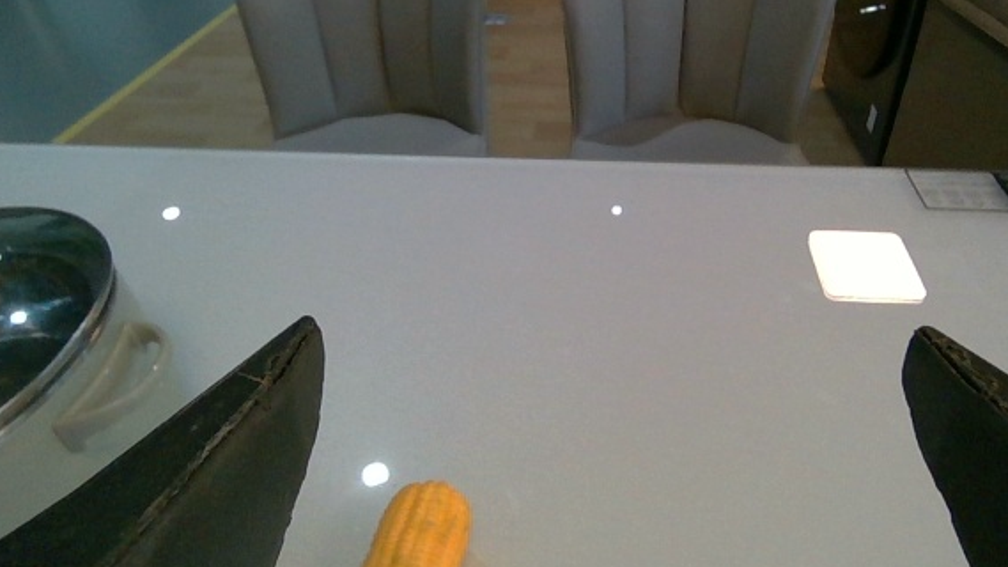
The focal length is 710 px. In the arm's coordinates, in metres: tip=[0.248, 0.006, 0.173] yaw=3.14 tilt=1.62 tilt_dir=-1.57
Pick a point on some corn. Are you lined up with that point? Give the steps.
Corn: at (415, 551)
Going straight down, the gripper lands: below the image
Gap right in the image ≈ -0.090 m
Gap up in the image ≈ 0.163 m
Image right, in the arm's axes = (cos(yaw), sin(yaw)) = (cos(3.14), sin(3.14)) = (-1.000, 0.002)
Image up, in the arm's axes = (-sin(yaw), cos(yaw)) = (-0.002, -1.000)
Move = gap right · image right + gap up · image up = -0.090 · (-1.000, 0.002) + 0.163 · (-0.002, -1.000) = (0.090, -0.163) m
Goal = tip + move = (0.248, 0.006) + (0.090, -0.163) = (0.338, -0.157) m
Distance to move = √(0.090² + (-0.163)²) = 0.186 m
Lined up (within 0.02 m)? 0.186 ≥ 0.02, so no
